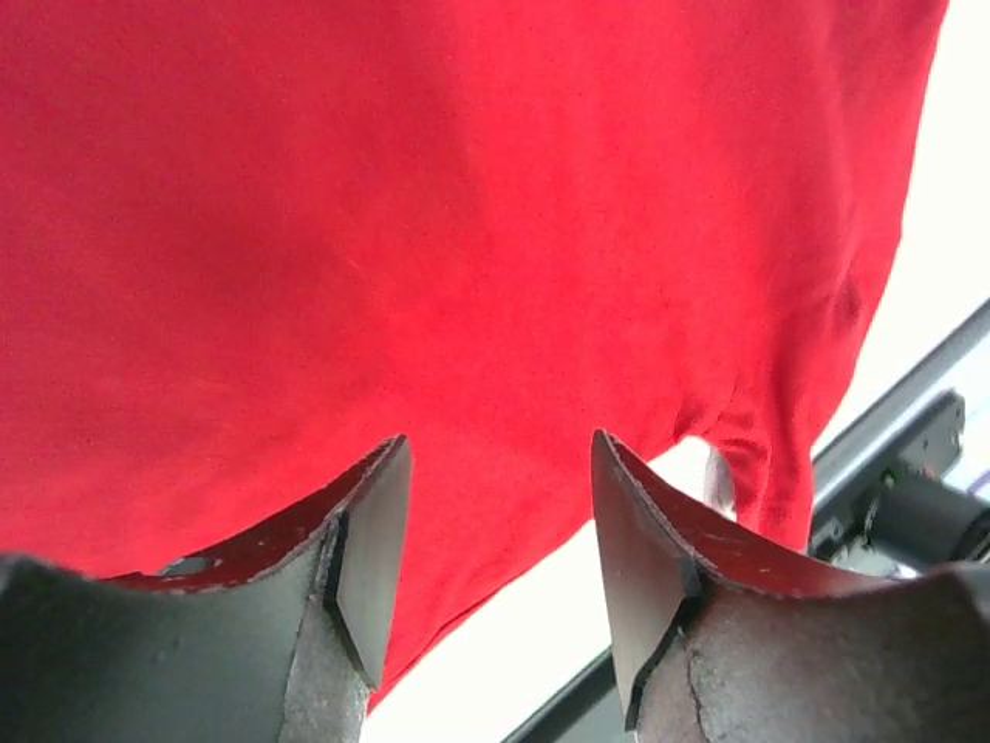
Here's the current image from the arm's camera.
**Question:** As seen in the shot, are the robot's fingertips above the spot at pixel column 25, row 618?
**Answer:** Yes.

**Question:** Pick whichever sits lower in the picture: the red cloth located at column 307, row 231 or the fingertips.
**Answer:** In the picture, the fingertips appear lower than the red cloth located at column 307, row 231.

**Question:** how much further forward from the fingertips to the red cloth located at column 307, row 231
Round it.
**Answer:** 7cm ahead.

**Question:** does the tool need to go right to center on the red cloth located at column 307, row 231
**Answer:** No

